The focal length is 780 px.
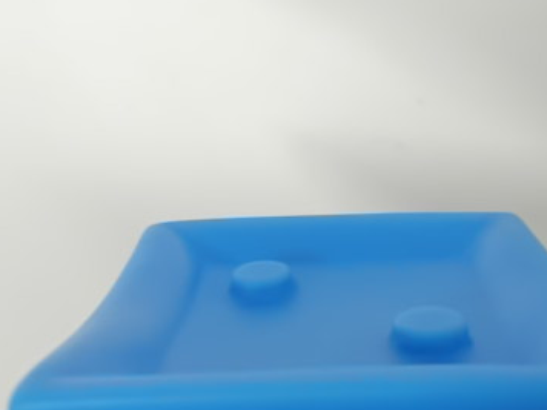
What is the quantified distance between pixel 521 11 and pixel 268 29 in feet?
0.185

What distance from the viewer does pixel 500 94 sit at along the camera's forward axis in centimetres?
17.5

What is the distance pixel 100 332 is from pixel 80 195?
0.113 meters

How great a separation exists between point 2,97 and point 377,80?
0.281 feet

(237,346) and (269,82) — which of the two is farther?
(269,82)

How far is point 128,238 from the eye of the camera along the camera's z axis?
192mm

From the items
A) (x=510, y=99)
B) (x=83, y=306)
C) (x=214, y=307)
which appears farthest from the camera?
(x=83, y=306)

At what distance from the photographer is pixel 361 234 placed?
0.346 feet

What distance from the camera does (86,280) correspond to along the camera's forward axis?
0.196 meters

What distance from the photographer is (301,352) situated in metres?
0.078

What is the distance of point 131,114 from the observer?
18.5 centimetres

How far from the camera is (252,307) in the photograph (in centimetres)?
8.9

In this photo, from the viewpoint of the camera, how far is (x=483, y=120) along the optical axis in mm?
177

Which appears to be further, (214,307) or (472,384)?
(214,307)

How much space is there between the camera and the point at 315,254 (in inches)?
4.10

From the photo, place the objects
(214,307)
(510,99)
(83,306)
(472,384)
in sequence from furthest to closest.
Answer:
1. (83,306)
2. (510,99)
3. (214,307)
4. (472,384)

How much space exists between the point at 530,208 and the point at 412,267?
0.091 m

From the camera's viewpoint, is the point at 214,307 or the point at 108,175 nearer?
the point at 214,307

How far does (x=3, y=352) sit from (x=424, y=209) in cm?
11.1

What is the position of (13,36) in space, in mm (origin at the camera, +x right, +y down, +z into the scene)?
(-58, -37, 183)

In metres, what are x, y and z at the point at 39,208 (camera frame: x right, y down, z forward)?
(-0.055, 0.001, 0.192)

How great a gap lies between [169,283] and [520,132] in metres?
0.110

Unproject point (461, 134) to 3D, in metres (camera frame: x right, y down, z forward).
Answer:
(0.044, -0.016, 0.178)
